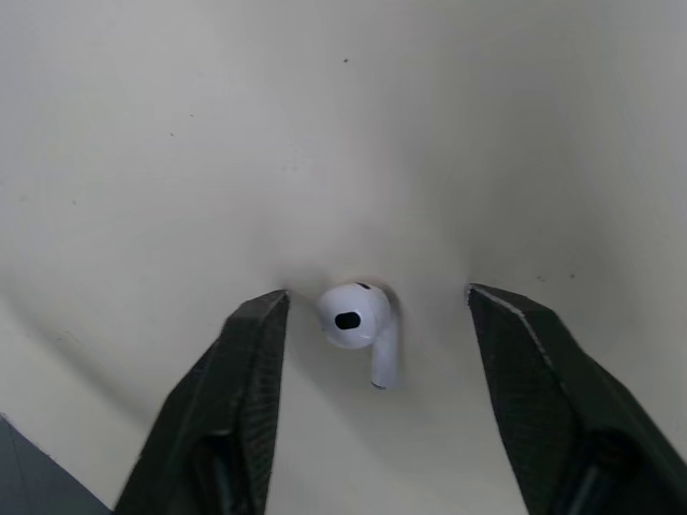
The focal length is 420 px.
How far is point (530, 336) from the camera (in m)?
0.07
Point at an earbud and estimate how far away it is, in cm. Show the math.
Pixel: (359, 317)
Edge pixels: (349, 348), (392, 306)
Apparent span = √((392 − 349)² + (348 − 306)²) = 60 px
Physical span ≈ 1.5 cm
Depth = focal length × physical span ÷ apparent span = 420 × 1.5 ÷ 60 = 10.5 cm
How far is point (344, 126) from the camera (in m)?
0.09
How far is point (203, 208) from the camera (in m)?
0.10
